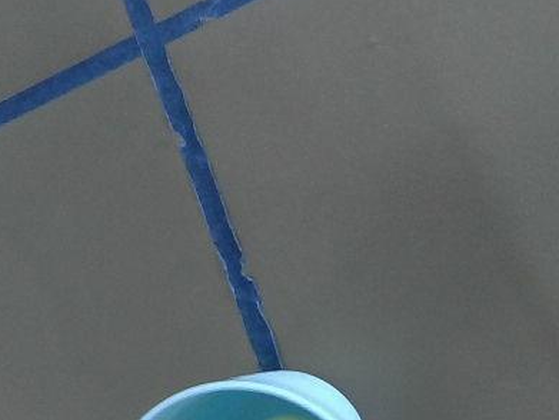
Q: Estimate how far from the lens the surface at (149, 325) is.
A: 0.261 m
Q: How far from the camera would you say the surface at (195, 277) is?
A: 0.259 m
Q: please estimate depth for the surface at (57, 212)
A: 0.271 m
